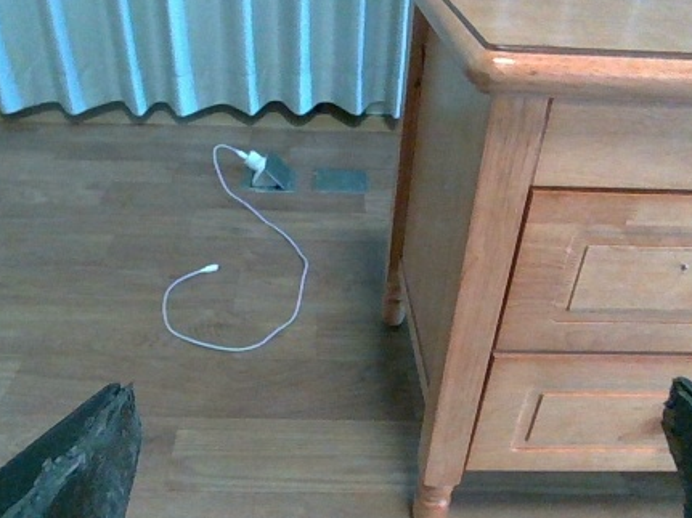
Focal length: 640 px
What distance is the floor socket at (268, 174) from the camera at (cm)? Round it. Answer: The z-distance from the camera to the floor socket at (268, 174) is 142 centimetres.
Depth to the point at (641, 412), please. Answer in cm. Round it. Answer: From the viewpoint of this photo, the point at (641, 412) is 57 centimetres away.
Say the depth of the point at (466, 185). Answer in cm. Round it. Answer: Looking through the camera, the point at (466, 185) is about 47 centimetres away.
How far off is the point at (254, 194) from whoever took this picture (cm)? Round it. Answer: The range from the camera to the point at (254, 194) is 137 centimetres.
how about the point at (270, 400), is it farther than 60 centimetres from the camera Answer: Yep.
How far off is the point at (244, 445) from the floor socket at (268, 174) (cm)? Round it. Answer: The segment joining the floor socket at (268, 174) and the point at (244, 445) has a length of 76 centimetres.
